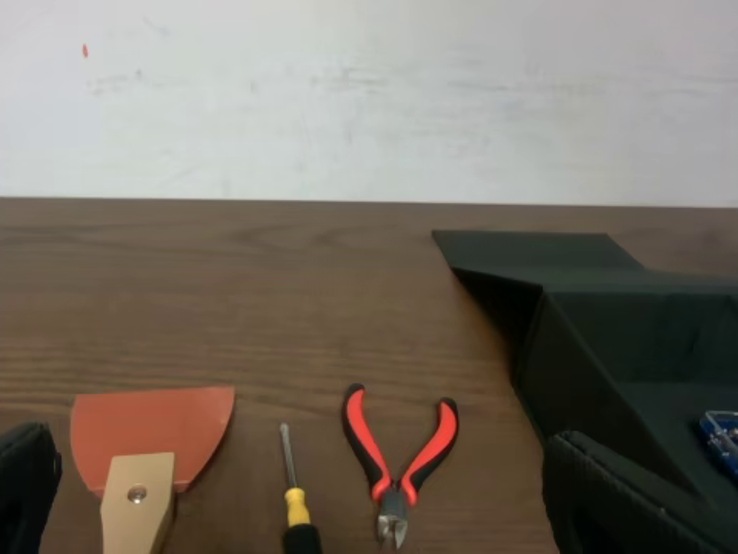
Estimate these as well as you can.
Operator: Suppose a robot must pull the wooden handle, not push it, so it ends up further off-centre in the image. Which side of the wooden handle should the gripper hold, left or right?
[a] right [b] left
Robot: [b] left
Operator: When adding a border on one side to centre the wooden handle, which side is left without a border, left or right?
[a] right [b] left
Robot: [a] right
